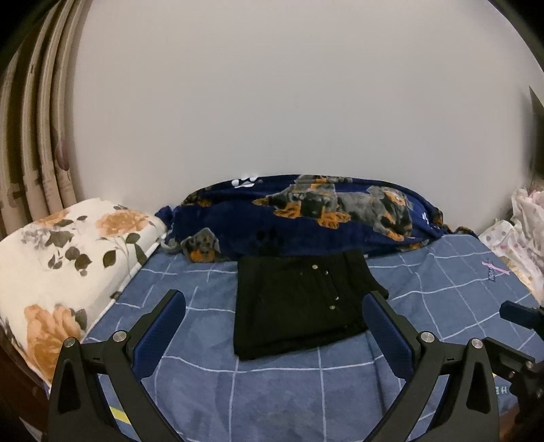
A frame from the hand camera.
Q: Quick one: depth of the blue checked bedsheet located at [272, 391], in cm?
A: Maybe 22 centimetres.
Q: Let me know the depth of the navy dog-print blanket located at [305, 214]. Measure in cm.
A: 48 centimetres, roughly.
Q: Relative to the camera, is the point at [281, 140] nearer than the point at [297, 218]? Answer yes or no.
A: no
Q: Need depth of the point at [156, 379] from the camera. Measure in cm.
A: The depth is 21 centimetres.
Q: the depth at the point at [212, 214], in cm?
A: 52 centimetres.
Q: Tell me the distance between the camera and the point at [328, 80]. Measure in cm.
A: 47 centimetres or so.
